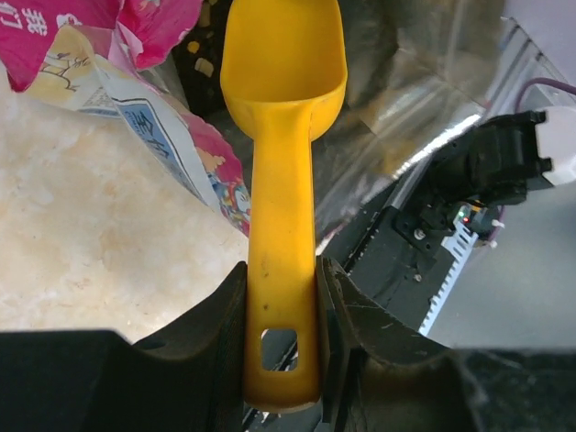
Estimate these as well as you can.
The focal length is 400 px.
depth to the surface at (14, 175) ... 346 mm
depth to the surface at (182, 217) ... 395 mm
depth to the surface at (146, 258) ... 377 mm
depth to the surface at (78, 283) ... 353 mm
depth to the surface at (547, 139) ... 359 mm
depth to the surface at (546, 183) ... 381 mm
